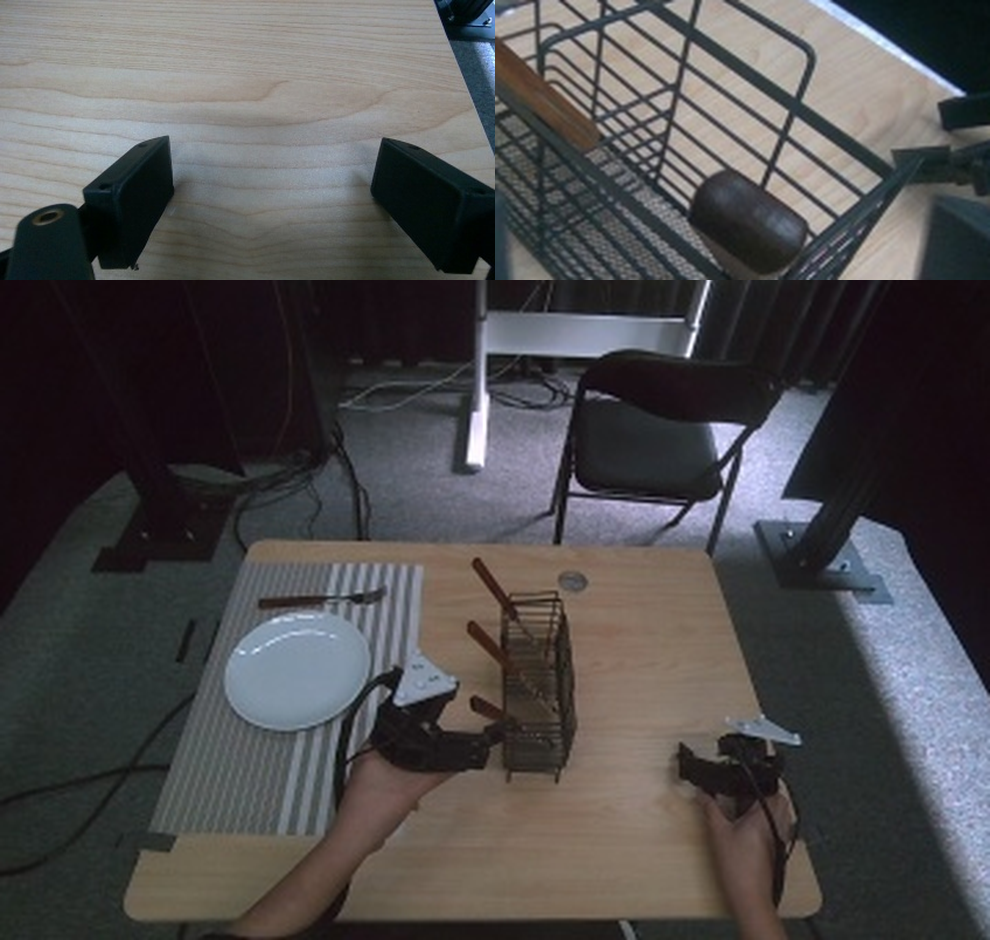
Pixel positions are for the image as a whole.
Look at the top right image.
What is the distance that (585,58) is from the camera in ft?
1.36

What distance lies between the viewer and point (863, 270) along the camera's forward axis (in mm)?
335

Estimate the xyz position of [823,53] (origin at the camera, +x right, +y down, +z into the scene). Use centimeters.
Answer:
(6.5, -7.0, 49.5)

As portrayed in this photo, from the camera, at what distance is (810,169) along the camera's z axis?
39.0 cm

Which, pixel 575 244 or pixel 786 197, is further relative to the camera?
pixel 786 197

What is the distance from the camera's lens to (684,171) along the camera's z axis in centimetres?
35.6

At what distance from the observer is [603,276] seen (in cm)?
28.9

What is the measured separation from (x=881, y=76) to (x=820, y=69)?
5.1cm

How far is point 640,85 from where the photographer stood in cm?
41.0

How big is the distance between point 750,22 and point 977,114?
0.19 m

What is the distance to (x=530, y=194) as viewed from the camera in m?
0.31

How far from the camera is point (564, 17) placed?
44.8 cm

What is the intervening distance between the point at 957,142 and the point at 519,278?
0.33 metres

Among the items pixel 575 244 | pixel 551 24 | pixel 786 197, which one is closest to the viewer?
pixel 575 244

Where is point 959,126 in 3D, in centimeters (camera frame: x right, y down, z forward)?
(15.9, -0.8, 45.2)

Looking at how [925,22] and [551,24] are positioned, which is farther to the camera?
[925,22]

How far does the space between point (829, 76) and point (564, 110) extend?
1.050 ft

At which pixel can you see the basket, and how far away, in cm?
[632, 144], 35.9 cm
